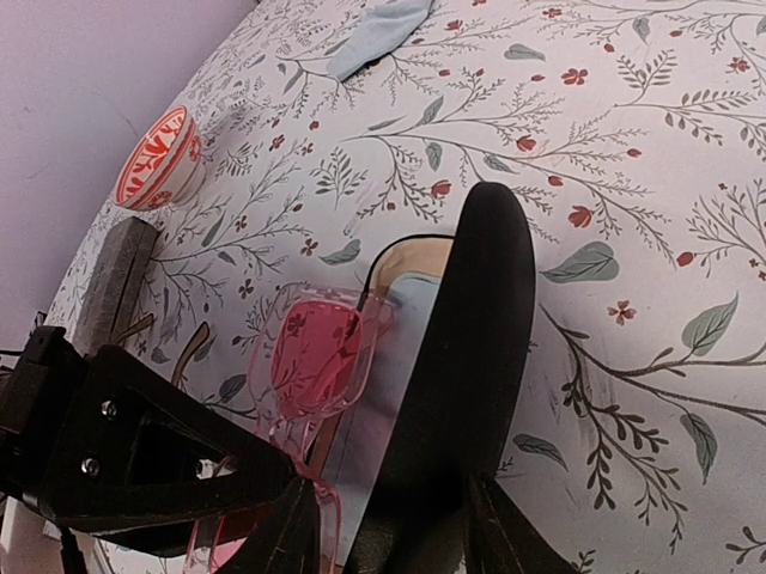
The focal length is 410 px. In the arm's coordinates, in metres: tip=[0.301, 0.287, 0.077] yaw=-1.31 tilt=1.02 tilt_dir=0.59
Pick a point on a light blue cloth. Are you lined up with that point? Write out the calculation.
Light blue cloth: at (387, 24)
Spot straight below the gripper: (390, 493)
Error right in the image: about -0.019 m
Error up in the image: about 0.350 m
Image right, in the arm's axes = (cos(yaw), sin(yaw)) = (cos(-1.31), sin(-1.31)) = (0.258, -0.966)
Image up, in the arm's axes = (-sin(yaw), cos(yaw)) = (0.966, 0.258)
Move = error right * image right + error up * image up = -0.019 * (0.258, -0.966) + 0.350 * (0.966, 0.258) = (0.333, 0.109) m
Goal = tip + move = (0.301, 0.287) + (0.333, 0.109) = (0.634, 0.396) m
Length of the move = sqrt(0.333^2 + 0.109^2) = 0.350 m
Lined up (within 0.02 m)? 0.350 >= 0.02, so no
